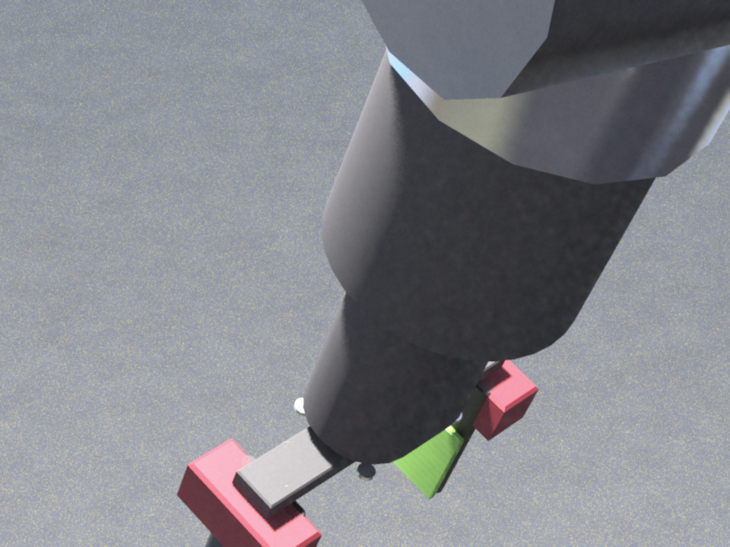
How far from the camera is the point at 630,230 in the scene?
2901 mm

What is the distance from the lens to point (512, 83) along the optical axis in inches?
12.73

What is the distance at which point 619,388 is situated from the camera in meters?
2.544

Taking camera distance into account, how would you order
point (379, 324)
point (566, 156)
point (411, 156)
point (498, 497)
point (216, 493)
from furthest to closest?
point (498, 497) > point (216, 493) > point (379, 324) > point (411, 156) > point (566, 156)

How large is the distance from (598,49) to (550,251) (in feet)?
0.279

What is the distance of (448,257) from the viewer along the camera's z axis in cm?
40.4

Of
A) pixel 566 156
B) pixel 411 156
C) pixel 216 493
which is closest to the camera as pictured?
pixel 566 156

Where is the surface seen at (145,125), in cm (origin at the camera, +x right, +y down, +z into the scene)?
(-37.8, -25.5, 320.6)

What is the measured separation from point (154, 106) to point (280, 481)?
2.841 m

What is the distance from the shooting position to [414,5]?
13.82 inches

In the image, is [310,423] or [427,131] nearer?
[427,131]

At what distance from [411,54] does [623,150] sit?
0.157 feet

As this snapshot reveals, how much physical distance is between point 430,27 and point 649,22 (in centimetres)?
4.6

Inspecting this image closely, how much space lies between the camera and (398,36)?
361mm

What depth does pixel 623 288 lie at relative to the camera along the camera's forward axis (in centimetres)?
276.0

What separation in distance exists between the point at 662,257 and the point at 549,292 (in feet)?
8.056

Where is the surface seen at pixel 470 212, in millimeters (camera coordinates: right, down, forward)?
(22, -13, 394)

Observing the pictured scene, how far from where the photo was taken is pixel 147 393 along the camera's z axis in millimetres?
2538

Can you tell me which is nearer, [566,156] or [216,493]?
[566,156]

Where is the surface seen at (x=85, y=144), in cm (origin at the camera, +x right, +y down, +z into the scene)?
(-47.3, -21.8, 314.8)

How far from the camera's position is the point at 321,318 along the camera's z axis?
8.838 ft

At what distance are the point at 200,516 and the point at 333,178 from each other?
2.578 meters

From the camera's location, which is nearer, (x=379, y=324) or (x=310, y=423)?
(x=379, y=324)
